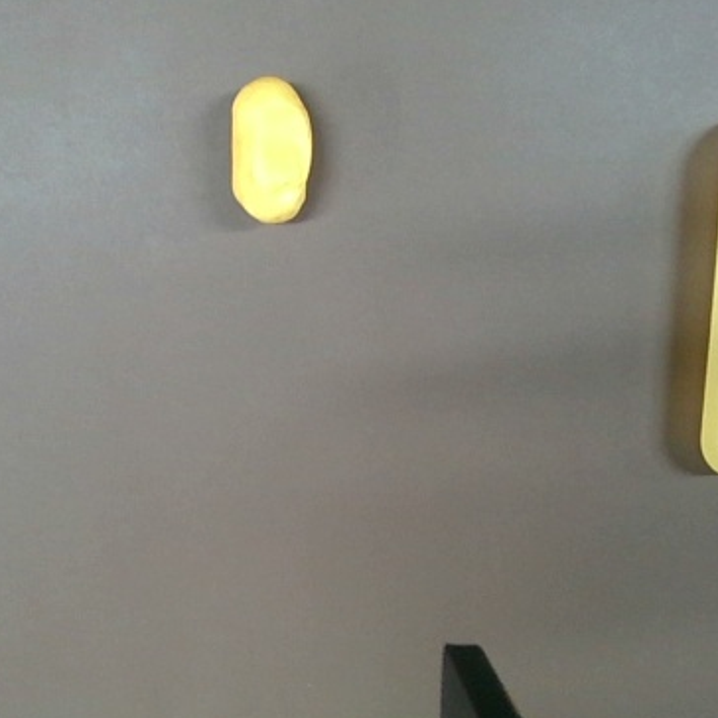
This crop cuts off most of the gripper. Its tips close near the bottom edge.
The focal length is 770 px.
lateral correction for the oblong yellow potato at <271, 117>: right by 1.3 cm
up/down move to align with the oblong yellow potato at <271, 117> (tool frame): up by 21.2 cm
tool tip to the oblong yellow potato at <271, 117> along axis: 32.4 cm
